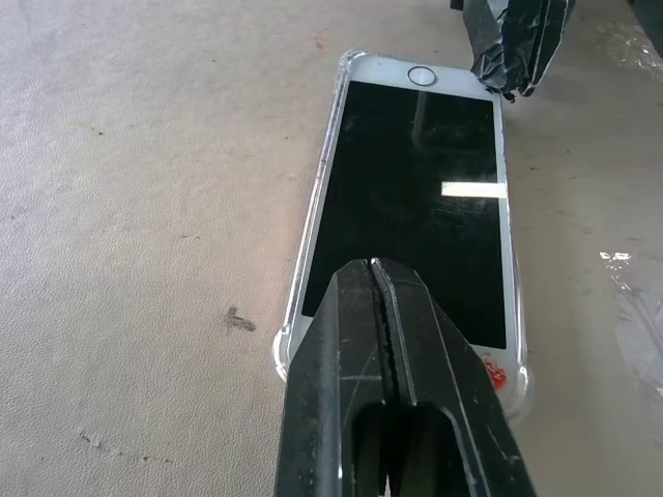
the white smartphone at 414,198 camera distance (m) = 0.128
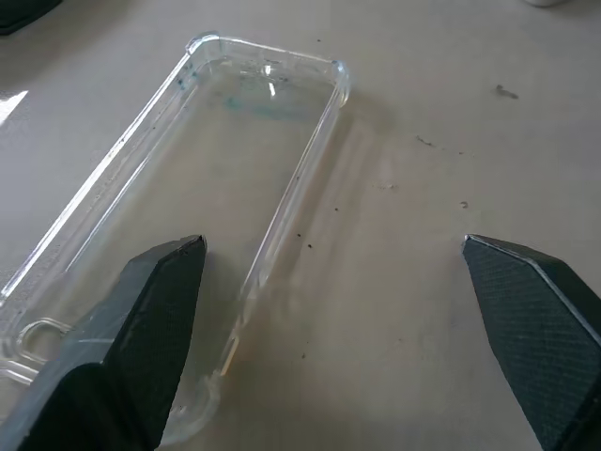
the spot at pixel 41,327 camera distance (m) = 0.092
